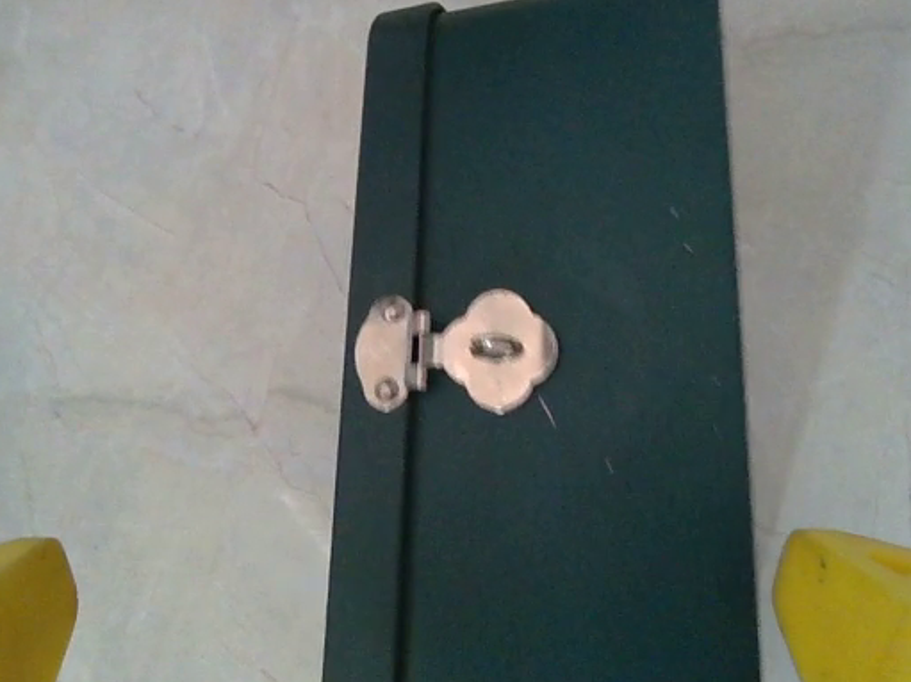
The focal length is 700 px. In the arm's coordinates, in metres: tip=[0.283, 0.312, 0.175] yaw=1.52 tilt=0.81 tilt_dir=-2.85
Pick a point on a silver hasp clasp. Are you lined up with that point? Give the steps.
Silver hasp clasp: pixel (459, 353)
Spot straight below the gripper: (493, 557)
Gap right in the picture ≈ -0.004 m
Gap up in the picture ≈ 0.038 m
Picture right, in the arm's axes = (cos(yaw), sin(yaw)) = (cos(1.52), sin(1.52)) = (0.051, 0.999)
Picture up, in the arm's axes = (-sin(yaw), cos(yaw)) = (-0.999, 0.051)
Move = gap right * picture right + gap up * picture up = -0.004 * (0.051, 0.999) + 0.038 * (-0.999, 0.051) = (-0.038, -0.002) m
New position = tip + move = (0.283, 0.312) + (-0.038, -0.002) = (0.245, 0.310) m
Distance to move = sqrt((-0.038)^2 + (-0.002)^2) = 0.038 m
Lined up (within 0.02 m)? 0.038 >= 0.02, so no
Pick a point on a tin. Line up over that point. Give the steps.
Tin: pixel (562, 467)
Spot straight below the gripper: (493, 557)
Gap right in the picture ≈ 0.013 m
Gap up in the picture ≈ 0.016 m
Picture right, in the arm's axes = (cos(yaw), sin(yaw)) = (cos(1.52), sin(1.52)) = (0.051, 0.999)
Picture up, in the arm's axes = (-sin(yaw), cos(yaw)) = (-0.999, 0.051)
Move = gap right * picture right + gap up * picture up = 0.013 * (0.051, 0.999) + 0.016 * (-0.999, 0.051) = (-0.015, 0.014) m
New position = tip + move = (0.283, 0.312) + (-0.015, 0.014) = (0.268, 0.326) m
Distance to move = sqrt((-0.015)^2 + 0.014^2) = 0.021 m
Lined up already (within 0.02 m)? 0.021 >= 0.02, so no
